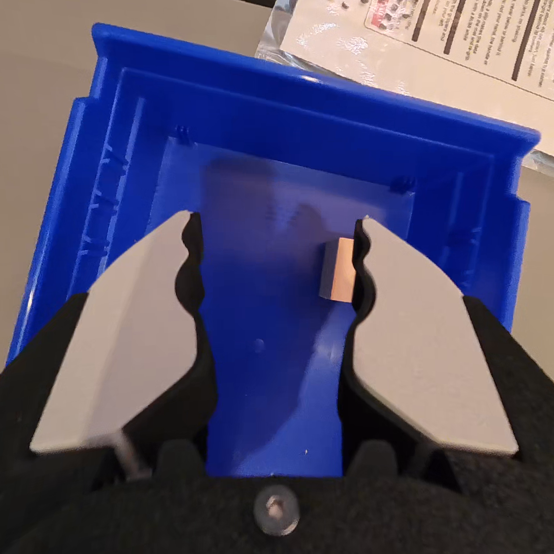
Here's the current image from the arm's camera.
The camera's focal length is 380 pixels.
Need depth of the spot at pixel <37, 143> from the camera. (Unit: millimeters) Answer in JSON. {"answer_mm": 253}
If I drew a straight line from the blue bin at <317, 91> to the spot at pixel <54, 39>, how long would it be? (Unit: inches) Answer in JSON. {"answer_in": 8.1}
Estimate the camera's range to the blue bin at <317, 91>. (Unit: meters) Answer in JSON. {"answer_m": 0.172}
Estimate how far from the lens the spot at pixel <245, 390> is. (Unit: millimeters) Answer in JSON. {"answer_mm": 267}
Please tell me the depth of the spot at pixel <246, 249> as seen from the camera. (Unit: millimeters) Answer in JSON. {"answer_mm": 264}
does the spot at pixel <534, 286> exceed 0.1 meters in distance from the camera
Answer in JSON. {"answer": true}
